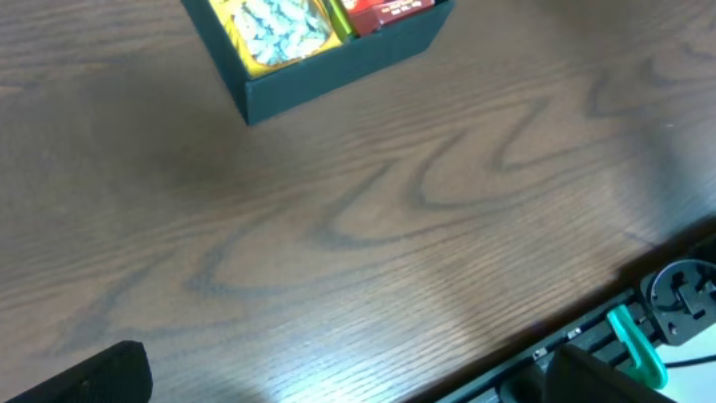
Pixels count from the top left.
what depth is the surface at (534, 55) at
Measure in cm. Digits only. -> 48.7
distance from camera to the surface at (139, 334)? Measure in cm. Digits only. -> 34.1
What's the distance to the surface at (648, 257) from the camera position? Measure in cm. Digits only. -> 45.7
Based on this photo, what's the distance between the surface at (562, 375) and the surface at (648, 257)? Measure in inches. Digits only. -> 17.8
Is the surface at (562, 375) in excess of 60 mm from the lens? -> Yes.
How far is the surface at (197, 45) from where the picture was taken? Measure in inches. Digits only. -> 16.1
